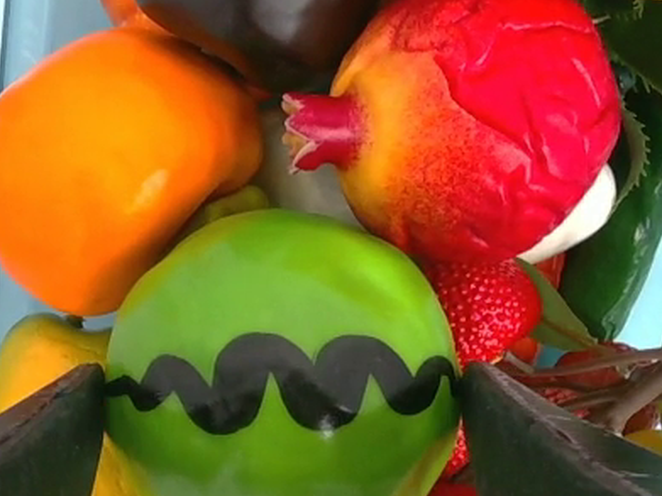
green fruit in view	Yes
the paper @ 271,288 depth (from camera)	Not in this picture
